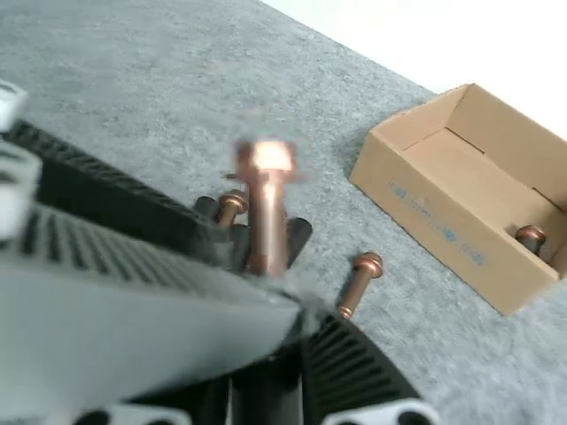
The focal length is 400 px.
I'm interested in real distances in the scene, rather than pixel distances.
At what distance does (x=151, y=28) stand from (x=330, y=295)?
33.5 centimetres

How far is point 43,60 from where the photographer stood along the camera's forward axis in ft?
1.113

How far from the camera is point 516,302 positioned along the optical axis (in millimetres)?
252

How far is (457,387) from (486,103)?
0.815ft

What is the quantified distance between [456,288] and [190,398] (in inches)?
9.25

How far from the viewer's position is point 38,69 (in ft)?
1.084

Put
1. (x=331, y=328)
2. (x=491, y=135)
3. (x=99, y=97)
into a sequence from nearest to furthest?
(x=331, y=328), (x=99, y=97), (x=491, y=135)

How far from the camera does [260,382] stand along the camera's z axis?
0.098 meters

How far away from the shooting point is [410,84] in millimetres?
445

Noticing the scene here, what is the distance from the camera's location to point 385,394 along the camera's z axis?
77 mm

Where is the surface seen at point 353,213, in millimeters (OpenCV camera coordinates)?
(43, 1, 296)

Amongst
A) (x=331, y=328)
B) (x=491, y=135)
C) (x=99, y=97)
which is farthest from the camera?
(x=491, y=135)

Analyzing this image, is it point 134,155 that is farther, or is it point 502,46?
point 502,46

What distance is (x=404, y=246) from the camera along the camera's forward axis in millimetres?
285

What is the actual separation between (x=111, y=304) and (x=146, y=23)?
1.443ft

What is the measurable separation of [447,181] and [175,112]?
0.770 feet

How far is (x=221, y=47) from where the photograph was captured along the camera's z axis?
411mm

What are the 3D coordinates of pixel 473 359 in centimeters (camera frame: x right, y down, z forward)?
(10.6, 8.7, 23.7)

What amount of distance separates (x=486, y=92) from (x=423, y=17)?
0.115 meters

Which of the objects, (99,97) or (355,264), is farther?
(99,97)

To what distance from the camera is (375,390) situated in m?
0.078

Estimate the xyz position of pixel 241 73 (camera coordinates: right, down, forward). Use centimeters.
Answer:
(-5.1, -13.5, 38.8)

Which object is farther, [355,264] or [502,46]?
[502,46]
